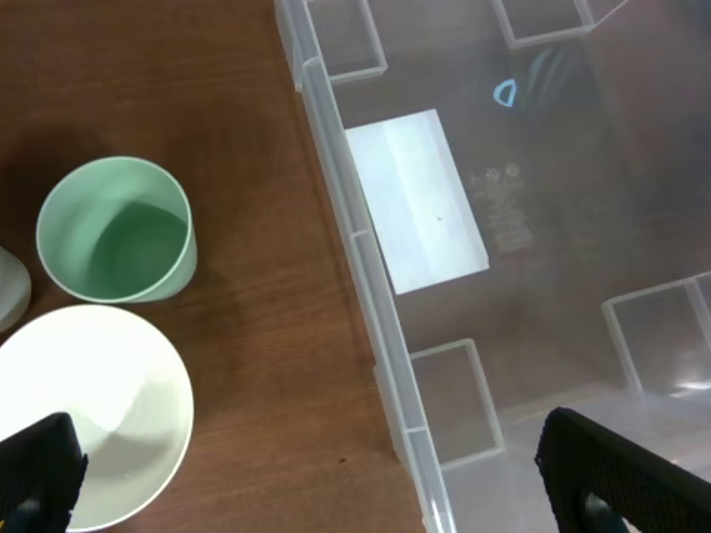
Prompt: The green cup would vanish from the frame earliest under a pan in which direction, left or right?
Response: right

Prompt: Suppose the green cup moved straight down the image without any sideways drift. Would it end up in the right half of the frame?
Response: no

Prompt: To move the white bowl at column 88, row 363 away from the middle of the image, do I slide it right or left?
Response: left

